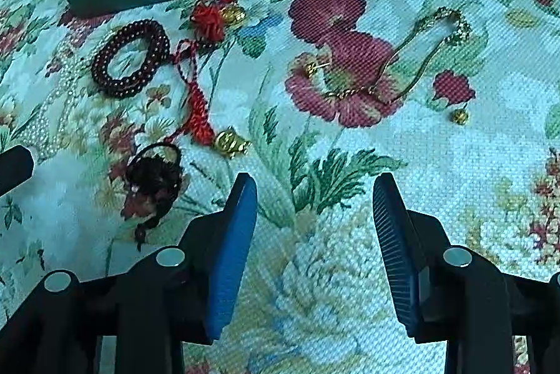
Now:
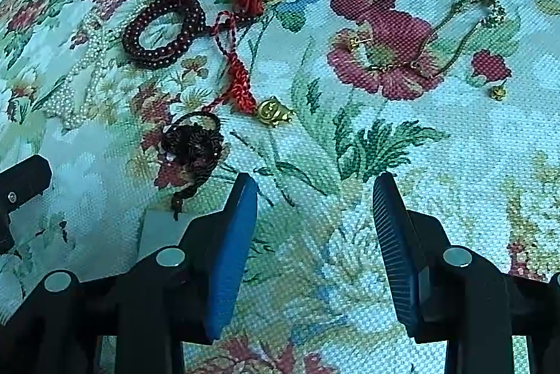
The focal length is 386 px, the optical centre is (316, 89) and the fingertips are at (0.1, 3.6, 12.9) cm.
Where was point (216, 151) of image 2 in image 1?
[176, 183]
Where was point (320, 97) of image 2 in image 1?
[277, 126]
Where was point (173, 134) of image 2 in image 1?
[137, 165]
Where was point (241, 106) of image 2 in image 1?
[199, 136]
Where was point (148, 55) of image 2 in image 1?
[115, 85]
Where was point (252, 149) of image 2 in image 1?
[210, 180]
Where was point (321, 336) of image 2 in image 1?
[277, 366]
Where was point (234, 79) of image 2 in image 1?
[193, 109]
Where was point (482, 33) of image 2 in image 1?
[445, 52]
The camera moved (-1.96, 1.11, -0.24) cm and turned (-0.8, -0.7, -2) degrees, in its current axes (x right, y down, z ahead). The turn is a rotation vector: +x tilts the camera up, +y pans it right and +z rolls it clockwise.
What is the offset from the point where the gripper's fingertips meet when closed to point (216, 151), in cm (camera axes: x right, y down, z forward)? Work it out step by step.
Same point in image 1: (176, 183)
Lens distortion: too large to triangulate
Estimated depth ≈ 17.7 cm
Right of the camera ≈ -4.7 cm
Down from the camera ≈ 3.0 cm
Offset = (right, down, depth) - fingertips = (-4.7, 3.0, 17.7) - (0.1, 3.6, 12.9) = (-4.8, -0.6, 4.8) cm
Is that point where the fingertips would close? no
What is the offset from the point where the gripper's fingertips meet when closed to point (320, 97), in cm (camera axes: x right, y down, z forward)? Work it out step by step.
Same point in image 1: (277, 126)
Lens distortion: small
Corrected for the turn = (277, 126) rotated by (0.8, 0.7, 2) degrees = (281, 119)
Parallax in x = 281 - 320 = -39 px
Pixels from centre = 281 - 316 = -35 px
Depth = (focal length * move right - pixels from centre * move ahead) / parallax = (386 * (-1.96) - (-35) * (-0.24)) / (-39) = (-756.56 - 8.4) / (-39) = -764.96 / (-39) = 19.6 cm
Right of the camera = (x - centre x) * depth / focal length = (320 - 316) * 19.6 / 386 = 0.2 cm
Down from the camera = (y - centre y) * depth / focal length = (97 - 89) * 19.6 / 386 = 0.4 cm
Offset = (right, down, depth) - fingertips = (0.2, 0.4, 19.6) - (0.1, 3.6, 12.9) = (0.1, -3.2, 6.7) cm
Is that point where the fingertips would close? no
